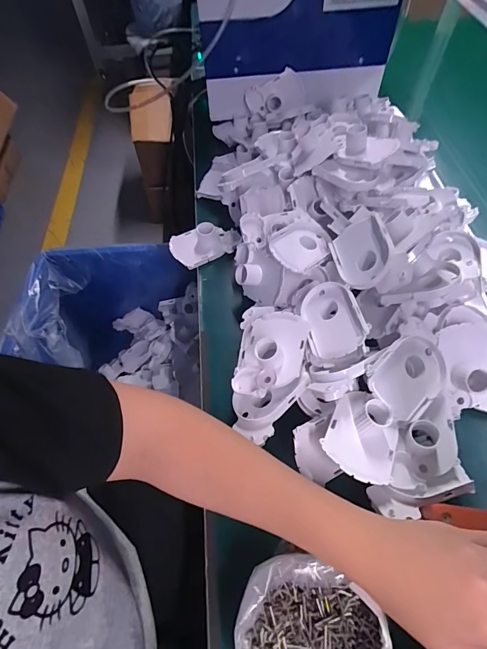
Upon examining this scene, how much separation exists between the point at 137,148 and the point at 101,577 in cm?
132.6

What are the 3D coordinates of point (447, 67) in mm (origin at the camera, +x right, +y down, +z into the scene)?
(676, -850, 1193)

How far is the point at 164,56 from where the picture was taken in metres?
1.588

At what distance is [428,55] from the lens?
115.1 centimetres

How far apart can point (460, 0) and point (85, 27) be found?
5.693 feet

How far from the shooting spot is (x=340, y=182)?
464 mm

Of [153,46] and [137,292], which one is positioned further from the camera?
[153,46]

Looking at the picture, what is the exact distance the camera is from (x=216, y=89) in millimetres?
630

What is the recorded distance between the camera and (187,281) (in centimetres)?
80.3

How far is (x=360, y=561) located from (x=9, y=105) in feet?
6.067

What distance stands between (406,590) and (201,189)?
56.1 centimetres

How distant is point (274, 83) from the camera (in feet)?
2.035

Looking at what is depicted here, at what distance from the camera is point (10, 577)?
21.6 cm

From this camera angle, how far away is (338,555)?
0.882ft

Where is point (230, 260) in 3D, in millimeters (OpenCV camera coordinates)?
(-20, -95, 536)

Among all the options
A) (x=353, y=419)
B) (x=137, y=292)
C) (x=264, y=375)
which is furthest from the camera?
(x=137, y=292)

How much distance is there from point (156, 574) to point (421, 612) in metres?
0.370

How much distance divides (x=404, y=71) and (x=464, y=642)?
1.482m

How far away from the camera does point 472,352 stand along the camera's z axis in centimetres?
38.3

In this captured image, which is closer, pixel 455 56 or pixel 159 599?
pixel 159 599

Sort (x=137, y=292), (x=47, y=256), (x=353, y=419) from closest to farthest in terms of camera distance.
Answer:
1. (x=353, y=419)
2. (x=47, y=256)
3. (x=137, y=292)

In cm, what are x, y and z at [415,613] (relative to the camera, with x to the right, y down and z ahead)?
(11.7, 19.6, 24.4)

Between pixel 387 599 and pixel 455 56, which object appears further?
pixel 455 56
